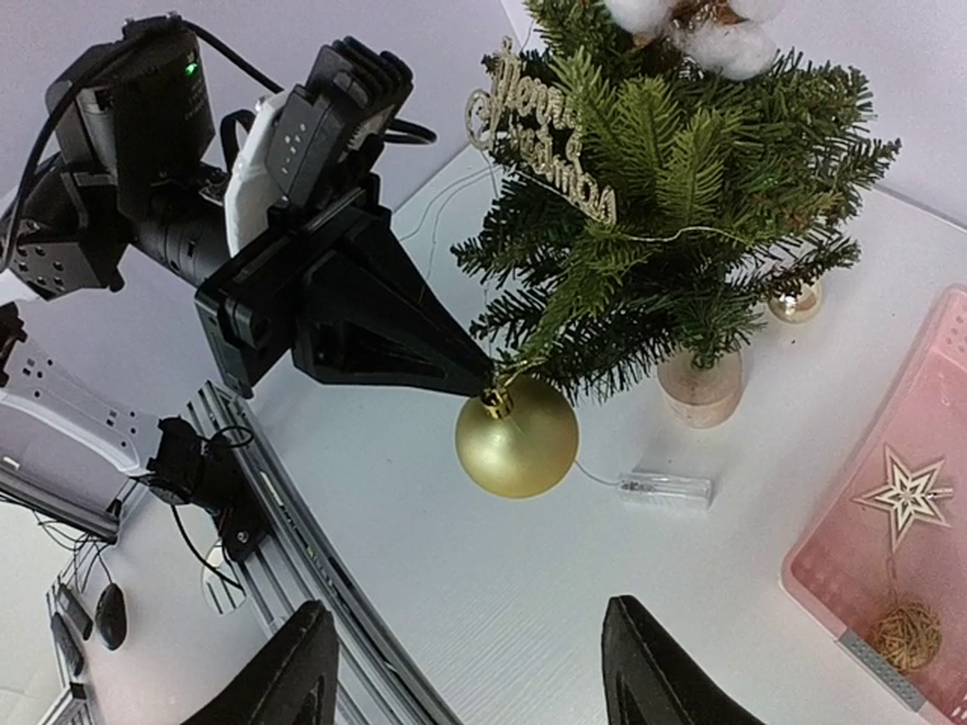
In the camera frame (x right, y down, z forward), what are the coordinates of the gold star if the origin is placed at the point where the gripper's fingertips meet? Use millimeters.
Answer: (353, 56, 214)
What would the coordinates of the small shiny gold bauble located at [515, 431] be in the camera's reference frame (x right, y down, z forward), in millimeters?
Answer: (18, 28, 213)
